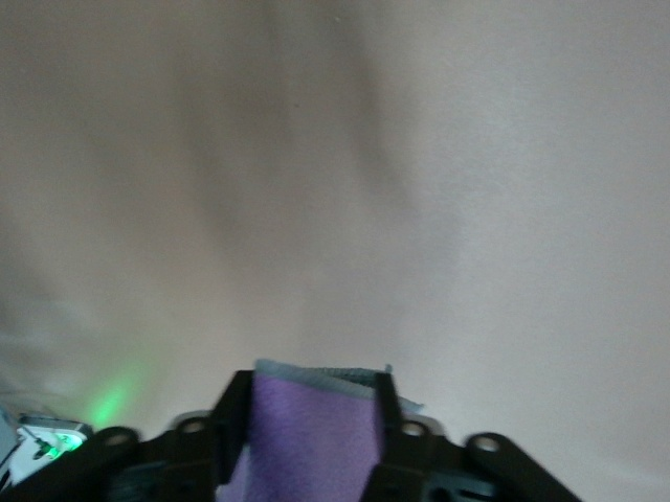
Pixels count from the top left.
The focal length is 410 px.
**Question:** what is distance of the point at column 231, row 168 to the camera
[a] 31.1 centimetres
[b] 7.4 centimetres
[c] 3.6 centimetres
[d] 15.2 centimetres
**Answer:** a

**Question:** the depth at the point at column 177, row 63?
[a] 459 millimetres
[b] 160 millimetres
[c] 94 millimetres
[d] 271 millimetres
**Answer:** d

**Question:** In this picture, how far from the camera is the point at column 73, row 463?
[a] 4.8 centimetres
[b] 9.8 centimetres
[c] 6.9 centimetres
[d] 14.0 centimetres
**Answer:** b

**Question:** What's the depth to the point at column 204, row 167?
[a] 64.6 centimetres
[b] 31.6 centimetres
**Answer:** b

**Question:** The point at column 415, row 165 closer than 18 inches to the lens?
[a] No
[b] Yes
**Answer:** b

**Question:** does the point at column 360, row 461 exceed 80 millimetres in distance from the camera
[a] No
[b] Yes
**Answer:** b

